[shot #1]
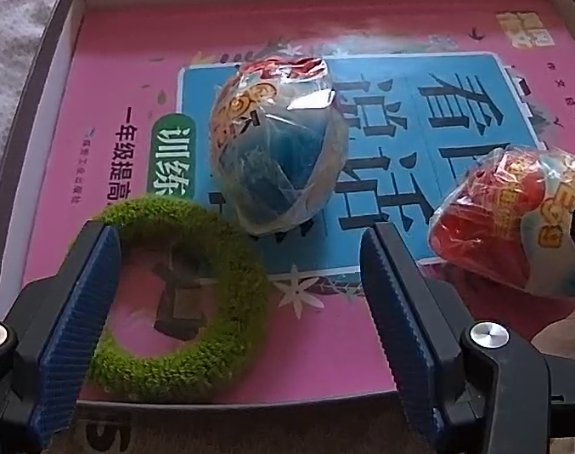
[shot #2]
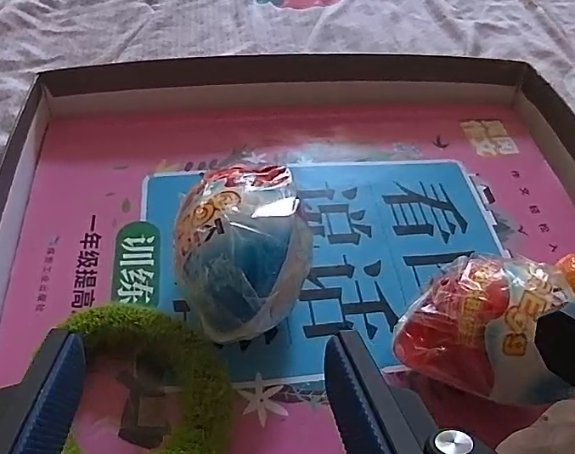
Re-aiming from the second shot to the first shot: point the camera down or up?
down
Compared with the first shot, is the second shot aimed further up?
yes
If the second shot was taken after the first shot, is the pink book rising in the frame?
no
